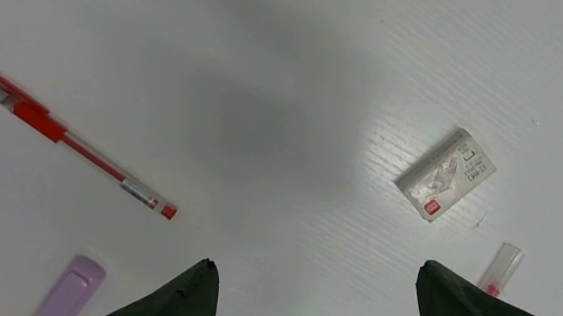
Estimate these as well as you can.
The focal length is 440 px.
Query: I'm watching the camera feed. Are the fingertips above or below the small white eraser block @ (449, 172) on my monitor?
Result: In the picture, the fingertips are below the small white eraser block @ (449, 172).
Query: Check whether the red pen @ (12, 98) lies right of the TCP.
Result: no
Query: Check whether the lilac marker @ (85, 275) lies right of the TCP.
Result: no
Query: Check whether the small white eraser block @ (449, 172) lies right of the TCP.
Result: yes
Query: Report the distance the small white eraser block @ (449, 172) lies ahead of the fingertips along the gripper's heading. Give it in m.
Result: The small white eraser block @ (449, 172) is 0.113 meters ahead.
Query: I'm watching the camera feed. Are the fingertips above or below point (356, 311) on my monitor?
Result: In the image, the fingertips are above point (356, 311).
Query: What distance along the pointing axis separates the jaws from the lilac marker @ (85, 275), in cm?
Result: About 7.5 centimeters.
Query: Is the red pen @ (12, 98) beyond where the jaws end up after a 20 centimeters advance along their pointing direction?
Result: no
